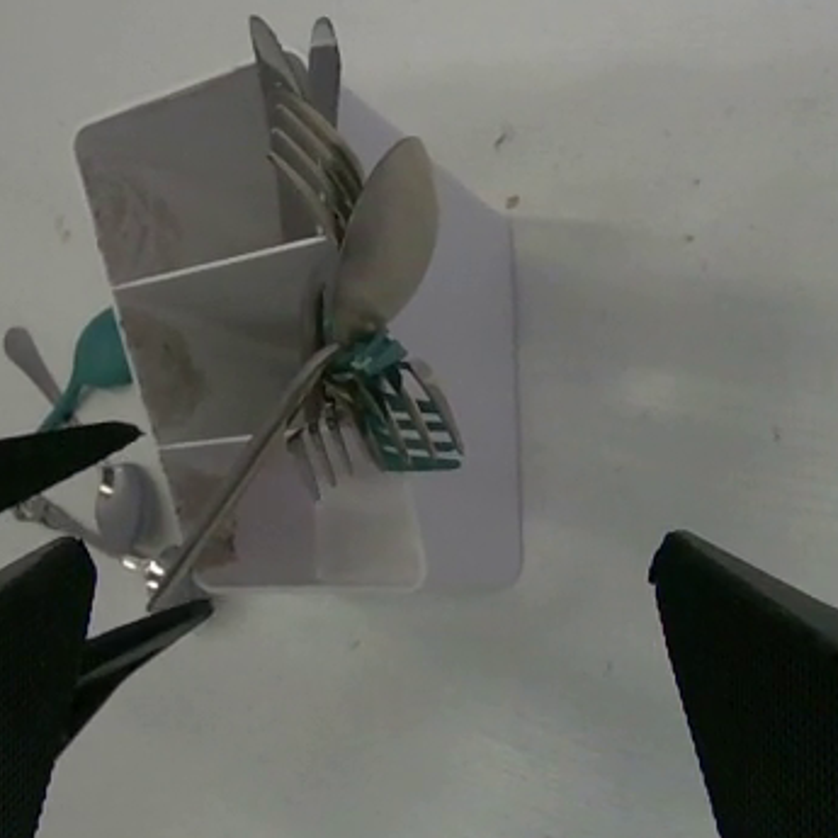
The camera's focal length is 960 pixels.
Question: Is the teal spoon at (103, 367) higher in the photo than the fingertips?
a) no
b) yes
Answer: b

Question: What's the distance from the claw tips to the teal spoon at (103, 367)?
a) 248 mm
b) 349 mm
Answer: b

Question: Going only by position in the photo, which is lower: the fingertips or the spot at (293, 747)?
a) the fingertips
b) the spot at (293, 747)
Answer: b

